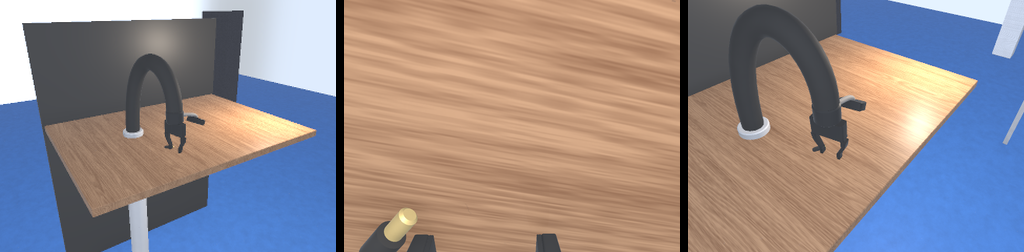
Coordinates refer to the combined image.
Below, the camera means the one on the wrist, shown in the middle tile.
The range from the camera to the plug at (391, 233) is 4.4 in.
Judging by eye, pixel (665, 89) is 3.9 in from the camera.
Pixel (436, 53) sits 3.5 in from the camera.
Checking pixel (649, 151) against pixel (510, 14), the one with less depth is pixel (510, 14).
When pixel (531, 195) and pixel (617, 5) are compared by distance to the camera, the closer is pixel (617, 5).
The range from the camera to pixel (666, 96) is 3.9 in.
